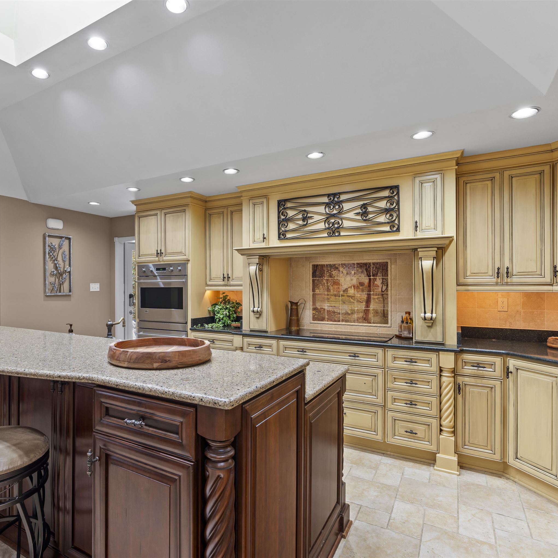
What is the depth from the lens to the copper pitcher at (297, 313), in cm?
409.8
